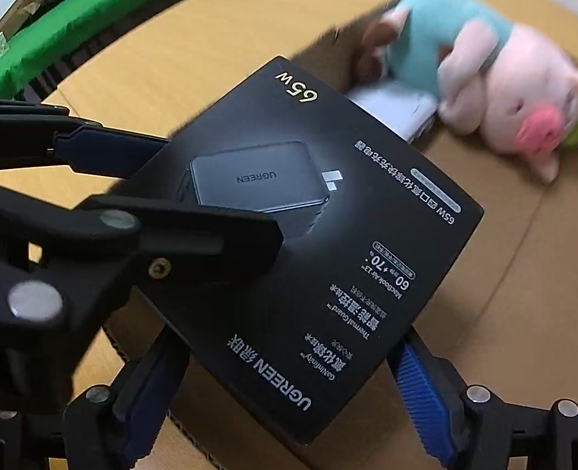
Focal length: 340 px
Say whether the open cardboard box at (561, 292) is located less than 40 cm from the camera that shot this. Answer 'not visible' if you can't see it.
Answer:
Yes.
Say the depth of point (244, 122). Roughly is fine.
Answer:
12 cm.
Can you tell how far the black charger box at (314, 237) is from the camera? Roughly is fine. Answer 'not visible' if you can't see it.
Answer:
11 cm.
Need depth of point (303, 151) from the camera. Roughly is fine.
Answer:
11 cm.
